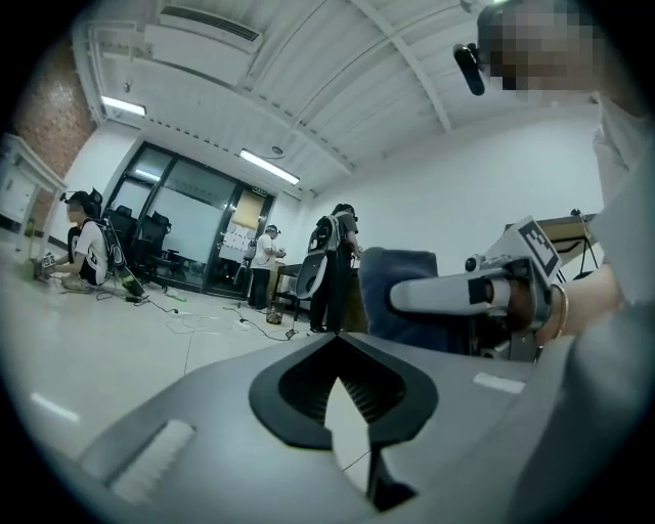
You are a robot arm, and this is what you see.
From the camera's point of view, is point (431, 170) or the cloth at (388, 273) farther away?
point (431, 170)

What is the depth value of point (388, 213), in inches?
77.2 in

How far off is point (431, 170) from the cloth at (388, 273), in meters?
2.222 m

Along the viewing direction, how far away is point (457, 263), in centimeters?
120.8 cm

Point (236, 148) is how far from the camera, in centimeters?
248.1 cm

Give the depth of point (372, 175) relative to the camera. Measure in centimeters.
238.1 cm

